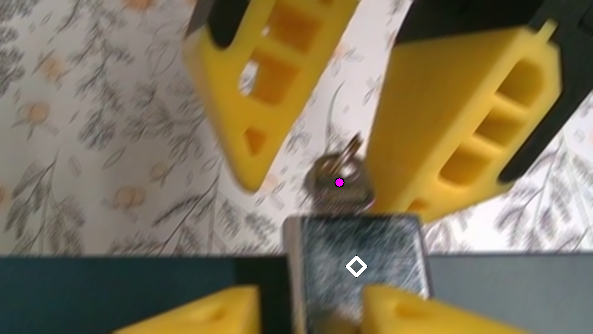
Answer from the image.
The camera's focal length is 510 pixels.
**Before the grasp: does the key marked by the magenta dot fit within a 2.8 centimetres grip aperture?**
yes

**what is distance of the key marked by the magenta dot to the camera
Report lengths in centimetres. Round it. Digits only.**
11

